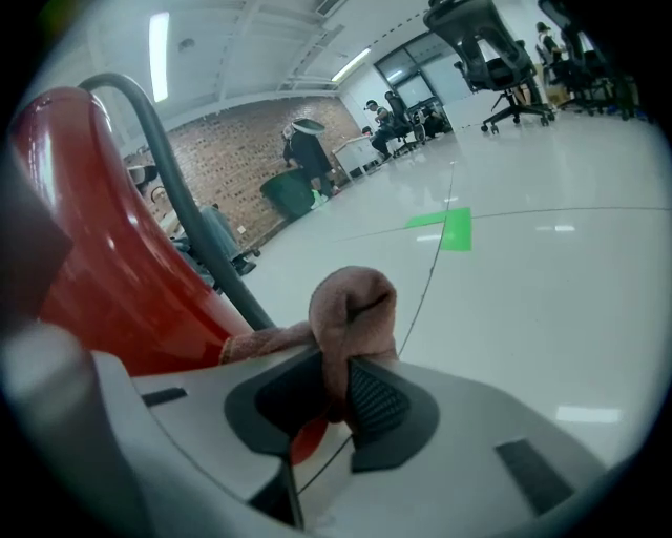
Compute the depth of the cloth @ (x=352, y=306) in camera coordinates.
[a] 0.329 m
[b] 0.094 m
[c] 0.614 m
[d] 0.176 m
b
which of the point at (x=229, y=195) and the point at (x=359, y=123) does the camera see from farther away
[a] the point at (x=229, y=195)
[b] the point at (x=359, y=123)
b
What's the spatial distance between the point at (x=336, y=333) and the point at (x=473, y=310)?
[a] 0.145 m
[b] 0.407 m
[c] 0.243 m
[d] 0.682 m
a
